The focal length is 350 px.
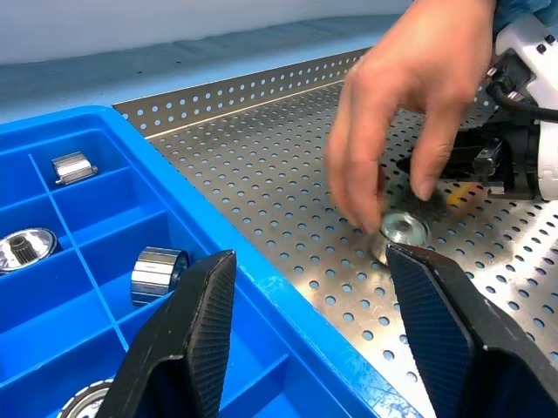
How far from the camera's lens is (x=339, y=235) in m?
0.26

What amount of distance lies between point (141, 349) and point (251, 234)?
0.635ft

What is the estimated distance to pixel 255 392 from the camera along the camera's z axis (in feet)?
0.48

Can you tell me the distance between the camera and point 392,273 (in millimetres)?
107

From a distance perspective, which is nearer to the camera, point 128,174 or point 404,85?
point 404,85

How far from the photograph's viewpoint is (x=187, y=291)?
0.258 feet

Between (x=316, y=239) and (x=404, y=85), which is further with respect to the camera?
(x=316, y=239)

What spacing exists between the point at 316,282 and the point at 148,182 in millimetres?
128

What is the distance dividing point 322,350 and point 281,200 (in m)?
0.17

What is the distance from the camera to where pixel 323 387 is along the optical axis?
0.14 meters

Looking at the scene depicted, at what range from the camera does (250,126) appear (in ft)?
1.25

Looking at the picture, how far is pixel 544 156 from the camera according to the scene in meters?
0.20

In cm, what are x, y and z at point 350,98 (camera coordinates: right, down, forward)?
(4.5, -7.1, 21.4)

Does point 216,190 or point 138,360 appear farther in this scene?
point 216,190

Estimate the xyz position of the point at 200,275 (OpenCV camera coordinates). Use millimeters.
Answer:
(-19, 15, 84)

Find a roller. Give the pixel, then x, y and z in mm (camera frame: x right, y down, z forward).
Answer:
(404, 231), at (97, 14, 265)

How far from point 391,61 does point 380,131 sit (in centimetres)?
3.9

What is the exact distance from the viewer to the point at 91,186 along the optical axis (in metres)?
0.23
